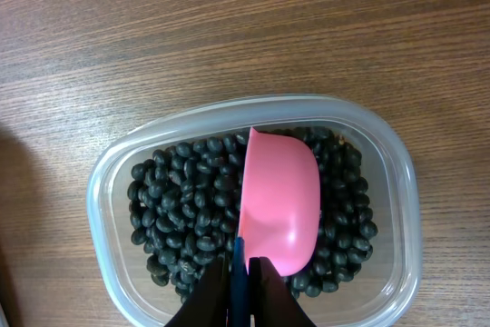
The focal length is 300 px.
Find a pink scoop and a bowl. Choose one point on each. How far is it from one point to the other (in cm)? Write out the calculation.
Pink scoop: at (279, 198), depth ≈ 13.2 cm
Bowl: at (387, 166), depth ≈ 12.9 cm
Offset across the image ≈ 4.9 cm
Depth offset = 13.2 - 12.9 = 0.3 cm
Total distance = √(offset across the image² + depth offset²) = √(4.9² + 0.3²) = 4.9 cm
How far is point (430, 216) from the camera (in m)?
0.193
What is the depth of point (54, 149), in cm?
23.8
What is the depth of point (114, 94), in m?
0.220
